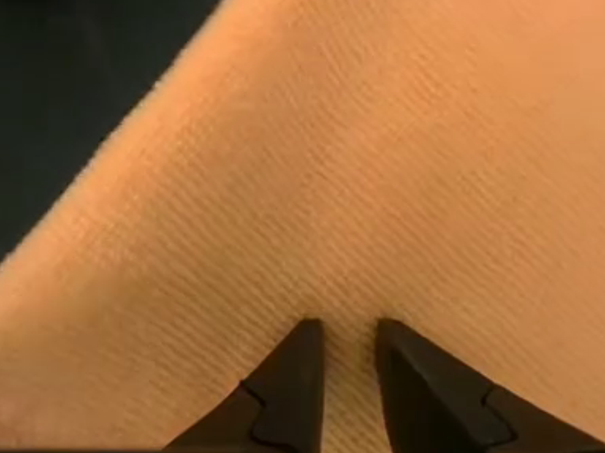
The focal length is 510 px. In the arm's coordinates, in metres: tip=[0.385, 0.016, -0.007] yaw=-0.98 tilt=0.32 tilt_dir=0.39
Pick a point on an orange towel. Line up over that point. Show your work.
Orange towel: at (479, 151)
Spot straight below the gripper: (352, 345)
Gap right in the image ≈ 0.028 m
Gap up in the image ≈ 0.042 m
Image right, in the arm's axes = (cos(yaw), sin(yaw)) = (cos(-0.98), sin(-0.98)) = (0.557, -0.830)
Image up, in the arm's axes = (-sin(yaw), cos(yaw)) = (0.830, 0.557)
Move = gap right × image right + gap up × image up = 0.028 × (0.557, -0.830) + 0.042 × (0.830, 0.557) = (0.050, 0.000) m
Goal = tip + move = (0.385, 0.016) + (0.050, 0.000) = (0.435, 0.016) m
Distance to move = √(0.050² + 0.000²) = 0.050 m
Lined up before the move (within 0.02 m)? 0.050 ≥ 0.02, so no
